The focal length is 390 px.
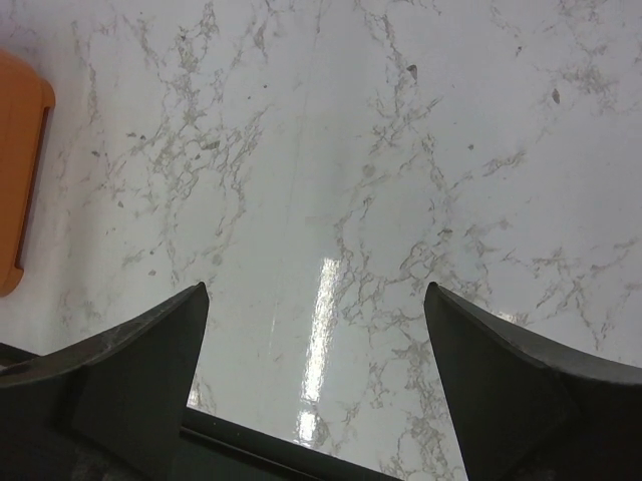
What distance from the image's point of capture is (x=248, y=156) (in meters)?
0.440

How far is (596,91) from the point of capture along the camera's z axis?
0.328 metres

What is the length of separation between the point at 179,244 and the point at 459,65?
1.167 feet

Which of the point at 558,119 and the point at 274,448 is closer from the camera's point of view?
the point at 558,119

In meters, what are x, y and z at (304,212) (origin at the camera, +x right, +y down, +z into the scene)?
(-0.015, -0.030, 0.409)

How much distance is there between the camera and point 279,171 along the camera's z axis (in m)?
0.425

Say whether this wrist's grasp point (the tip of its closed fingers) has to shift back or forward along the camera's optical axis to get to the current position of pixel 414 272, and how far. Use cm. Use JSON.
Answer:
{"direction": "forward", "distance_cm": 21.6}

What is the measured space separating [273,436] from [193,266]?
0.670 feet

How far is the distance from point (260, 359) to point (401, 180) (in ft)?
0.764

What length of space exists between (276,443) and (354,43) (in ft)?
1.386

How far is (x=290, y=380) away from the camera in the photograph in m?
0.397

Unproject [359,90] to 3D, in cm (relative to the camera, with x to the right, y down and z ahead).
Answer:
(4.1, -15.5, 40.2)

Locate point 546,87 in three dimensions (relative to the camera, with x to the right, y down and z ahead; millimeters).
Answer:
(200, -136, 341)

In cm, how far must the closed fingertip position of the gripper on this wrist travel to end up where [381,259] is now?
23.6

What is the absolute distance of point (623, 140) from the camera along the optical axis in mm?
318

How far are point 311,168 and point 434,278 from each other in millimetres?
167

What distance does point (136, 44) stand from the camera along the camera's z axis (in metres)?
0.518

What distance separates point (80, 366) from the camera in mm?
77

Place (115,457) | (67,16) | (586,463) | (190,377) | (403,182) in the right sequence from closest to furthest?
(586,463), (115,457), (190,377), (403,182), (67,16)

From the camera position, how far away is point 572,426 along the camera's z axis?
0.211 feet

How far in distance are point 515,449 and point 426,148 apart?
32.4 cm

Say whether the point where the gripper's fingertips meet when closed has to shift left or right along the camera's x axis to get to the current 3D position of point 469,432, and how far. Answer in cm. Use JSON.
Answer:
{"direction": "right", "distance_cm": 4.4}

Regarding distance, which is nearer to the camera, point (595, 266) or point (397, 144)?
point (595, 266)

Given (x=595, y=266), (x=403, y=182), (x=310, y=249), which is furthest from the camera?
(x=310, y=249)

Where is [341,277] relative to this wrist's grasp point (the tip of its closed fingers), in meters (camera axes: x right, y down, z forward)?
(0.024, 0.015, 0.240)

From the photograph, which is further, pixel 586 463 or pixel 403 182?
pixel 403 182

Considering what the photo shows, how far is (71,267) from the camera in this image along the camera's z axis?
1.701ft
